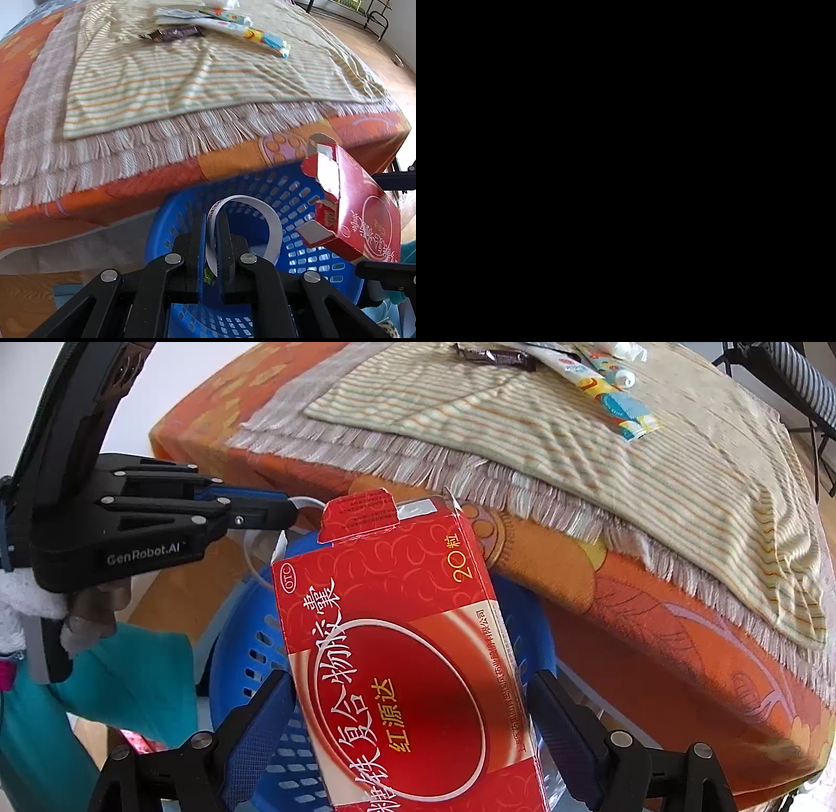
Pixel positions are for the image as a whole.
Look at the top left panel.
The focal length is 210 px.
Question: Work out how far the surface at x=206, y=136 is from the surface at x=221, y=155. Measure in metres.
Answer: roughly 0.023 metres

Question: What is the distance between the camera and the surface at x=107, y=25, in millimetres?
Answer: roughly 248 millimetres

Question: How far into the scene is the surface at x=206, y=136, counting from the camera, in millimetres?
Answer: roughly 173 millimetres

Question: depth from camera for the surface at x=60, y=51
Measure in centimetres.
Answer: roughly 21.8 centimetres

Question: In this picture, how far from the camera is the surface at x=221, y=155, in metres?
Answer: roughly 0.166 metres

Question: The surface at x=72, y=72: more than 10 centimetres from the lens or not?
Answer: yes

